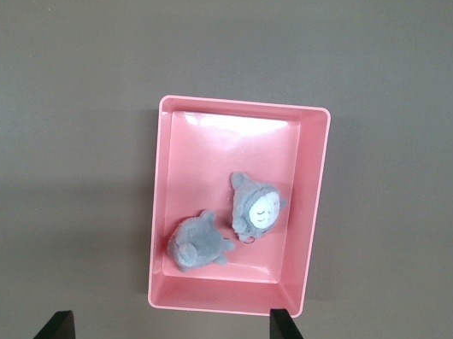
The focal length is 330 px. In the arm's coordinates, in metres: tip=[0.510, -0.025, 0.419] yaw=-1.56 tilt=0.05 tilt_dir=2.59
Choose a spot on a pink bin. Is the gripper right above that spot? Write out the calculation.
Pink bin: pixel (212, 138)
Spot straight below the gripper: (192, 190)
Error right in the picture ≈ 0.034 m
Error up in the picture ≈ 0.090 m
Picture right, in the arm's axes = (cos(yaw), sin(yaw)) = (cos(-1.56), sin(-1.56)) = (0.011, -1.000)
Picture up, in the arm's axes = (-sin(yaw), cos(yaw)) = (1.000, 0.011)
Move = error right × picture right + error up × picture up = 0.034 × (0.011, -1.000) + 0.090 × (1.000, 0.011) = (0.090, -0.033) m
New position = tip + move = (0.510, -0.025) + (0.090, -0.033) = (0.600, -0.058) m
Distance to move = √(0.090² + (-0.033)²) = 0.096 m
Lined up (within 0.02 m)? 0.096 ≥ 0.02, so no
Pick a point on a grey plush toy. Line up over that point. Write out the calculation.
Grey plush toy: pixel (197, 245)
Spot straight below the gripper: (192, 190)
Error right in the picture ≈ 0.008 m
Error up in the picture ≈ -0.078 m
Picture right, in the arm's axes = (cos(yaw), sin(yaw)) = (cos(-1.56), sin(-1.56)) = (0.011, -1.000)
Picture up, in the arm's axes = (-sin(yaw), cos(yaw)) = (1.000, 0.011)
Move = error right × picture right + error up × picture up = 0.008 × (0.011, -1.000) + (-0.078) × (1.000, 0.011) = (-0.078, -0.009) m
New position = tip + move = (0.510, -0.025) + (-0.078, -0.009) = (0.432, -0.034) m
Distance to move = √((-0.078)² + (-0.009)²) = 0.079 m
Lined up already (within 0.02 m)? 0.079 ≥ 0.02, so no
